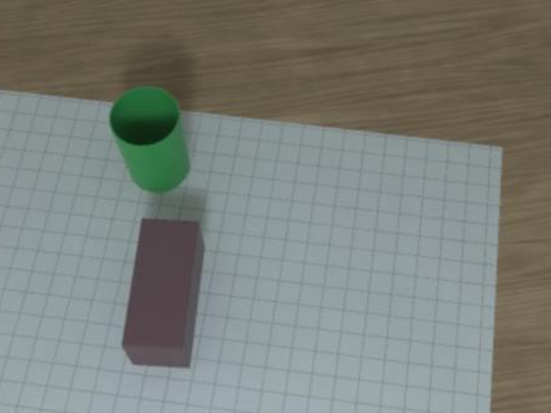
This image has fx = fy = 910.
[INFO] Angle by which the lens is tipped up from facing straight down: 26°
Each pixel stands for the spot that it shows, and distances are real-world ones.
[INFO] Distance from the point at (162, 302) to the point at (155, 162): 12.9cm
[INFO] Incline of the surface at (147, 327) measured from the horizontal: 0°
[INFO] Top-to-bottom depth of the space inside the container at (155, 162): 8.2cm
